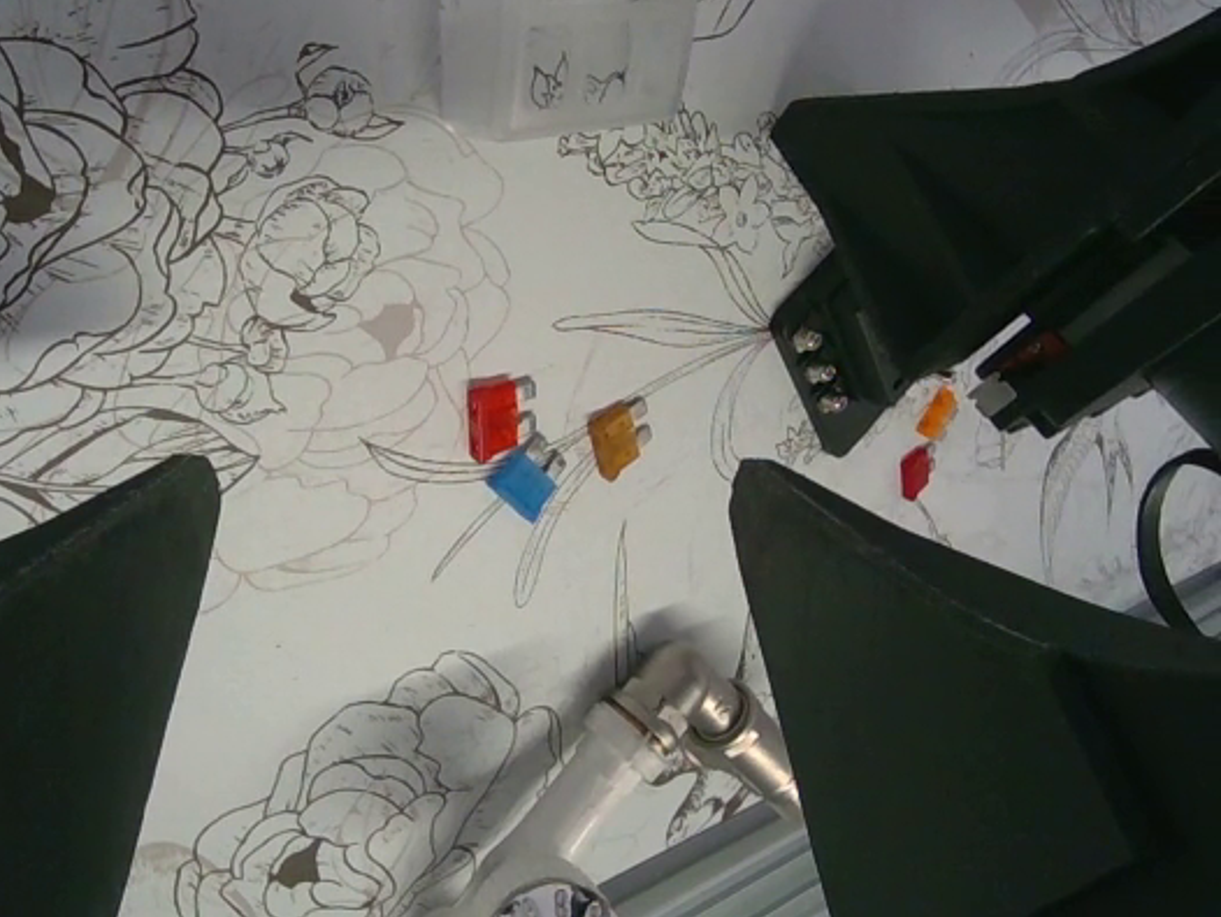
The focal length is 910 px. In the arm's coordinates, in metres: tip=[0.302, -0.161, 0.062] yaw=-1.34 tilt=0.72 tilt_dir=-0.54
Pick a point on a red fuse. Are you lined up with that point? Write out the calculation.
Red fuse: at (495, 419)
Where the gripper would land if it went straight down: (309, 361)
Gap right in the image ≈ 0.045 m
Gap up in the image ≈ -0.024 m
Image right, in the arm's axes = (cos(yaw), sin(yaw)) = (cos(-1.34), sin(-1.34)) = (0.229, -0.973)
Image up, in the arm's axes = (-sin(yaw), cos(yaw)) = (0.973, 0.229)
Move = gap right × image right + gap up × image up = 0.045 × (0.229, -0.973) + (-0.024) × (0.973, 0.229) = (-0.013, -0.049) m
Target = tip + move = (0.302, -0.161) + (-0.013, -0.049) = (0.289, -0.210) m
Distance to move = √((-0.013)² + (-0.049)²) = 0.051 m
Lined up (within 0.02 m)? 0.051 ≥ 0.02, so no
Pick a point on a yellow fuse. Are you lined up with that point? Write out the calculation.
Yellow fuse: at (613, 430)
Where the gripper would land if it went straight down: (309, 361)
Gap right in the image ≈ 0.084 m
Gap up in the image ≈ -0.037 m
Image right, in the arm's axes = (cos(yaw), sin(yaw)) = (cos(-1.34), sin(-1.34)) = (0.229, -0.973)
Image up, in the arm's axes = (-sin(yaw), cos(yaw)) = (0.973, 0.229)
Move = gap right × image right + gap up × image up = 0.084 × (0.229, -0.973) + (-0.037) × (0.973, 0.229) = (-0.017, -0.090) m
Target = tip + move = (0.302, -0.161) + (-0.017, -0.090) = (0.285, -0.251) m
Distance to move = √((-0.017)² + (-0.090)²) = 0.092 m
Lined up (within 0.02 m)? 0.092 ≥ 0.02, so no
